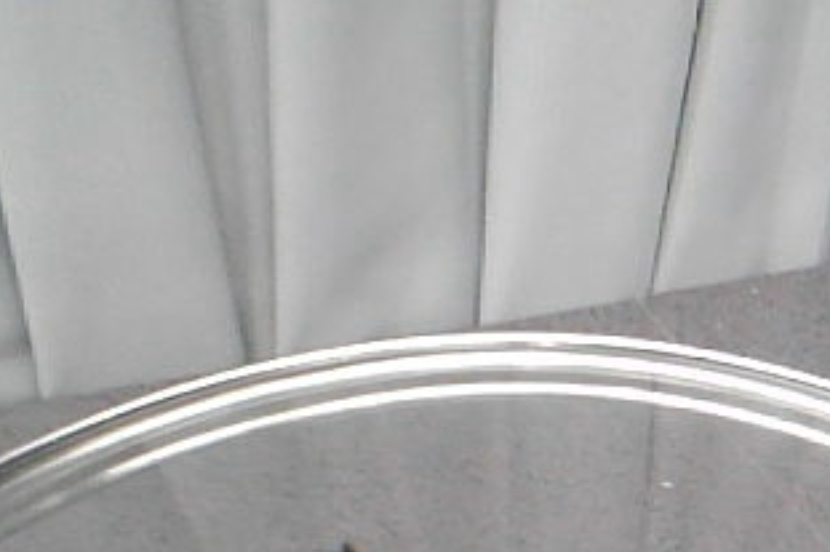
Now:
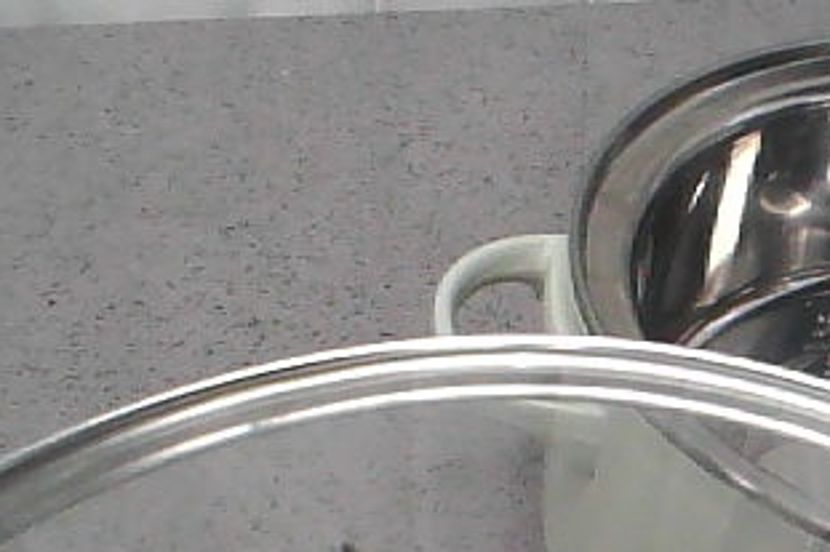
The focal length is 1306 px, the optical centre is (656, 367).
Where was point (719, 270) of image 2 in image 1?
out of view
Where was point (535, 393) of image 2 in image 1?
moved
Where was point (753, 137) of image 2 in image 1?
out of view
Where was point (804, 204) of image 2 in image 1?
out of view
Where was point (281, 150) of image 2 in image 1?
out of view
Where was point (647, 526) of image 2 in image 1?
out of view
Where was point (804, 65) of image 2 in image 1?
out of view
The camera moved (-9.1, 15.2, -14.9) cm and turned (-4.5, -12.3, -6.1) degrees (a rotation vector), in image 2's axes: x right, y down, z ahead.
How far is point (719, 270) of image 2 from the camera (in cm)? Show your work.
Match in image 1: out of view, so can't triangulate
Depth ≈ 43.8 cm
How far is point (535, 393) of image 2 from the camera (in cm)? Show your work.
Match in image 1: it moved, so can't triangulate
Depth ≈ 19.7 cm
